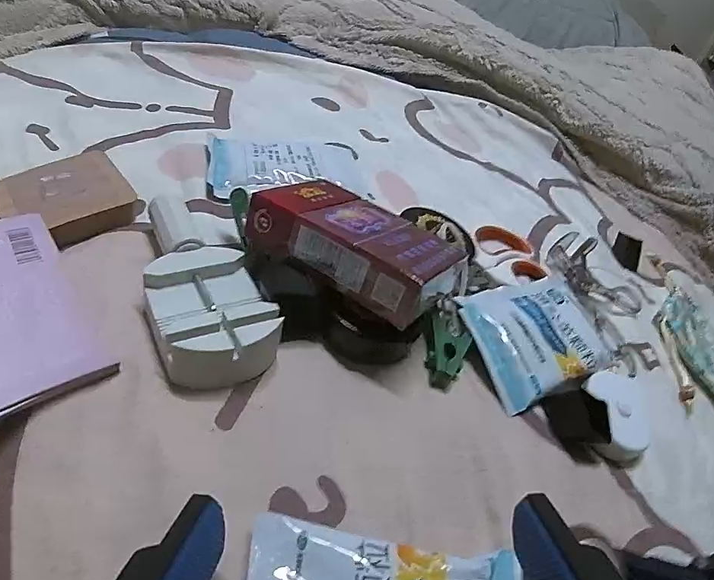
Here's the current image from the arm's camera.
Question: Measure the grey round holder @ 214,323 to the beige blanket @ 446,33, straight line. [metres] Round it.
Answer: ~0.48m

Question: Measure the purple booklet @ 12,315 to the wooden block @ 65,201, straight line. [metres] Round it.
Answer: ~0.09m

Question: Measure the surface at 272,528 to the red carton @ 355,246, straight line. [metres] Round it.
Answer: ~0.11m

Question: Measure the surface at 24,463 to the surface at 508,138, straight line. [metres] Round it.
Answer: ~0.47m

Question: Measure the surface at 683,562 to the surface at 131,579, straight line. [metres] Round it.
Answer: ~0.25m

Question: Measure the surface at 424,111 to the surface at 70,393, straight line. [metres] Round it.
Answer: ~0.39m

